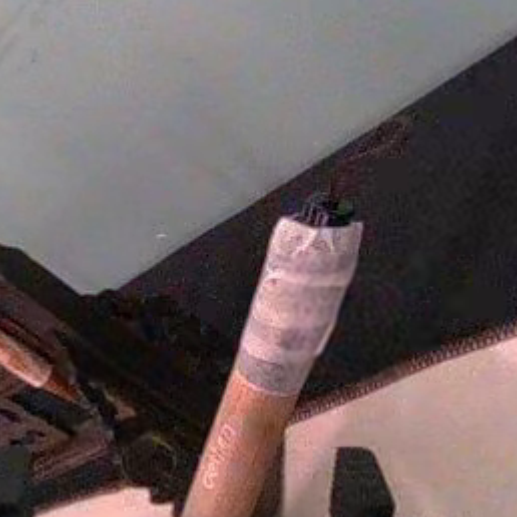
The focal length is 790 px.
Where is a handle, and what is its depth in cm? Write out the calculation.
Position in the image: (237, 421)
Edge pixels: (216, 410), (285, 433)
Apparent size = sqrt((285 - 216)**2 + (433 - 410)**2) = 73 px
Real size ~ 1.3 cm
Depth = focal length * real size / apparent size = 790 * 1.3 / 73 = 14.1 cm
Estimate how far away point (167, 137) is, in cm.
42.1
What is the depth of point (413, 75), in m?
0.37
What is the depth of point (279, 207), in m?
0.41
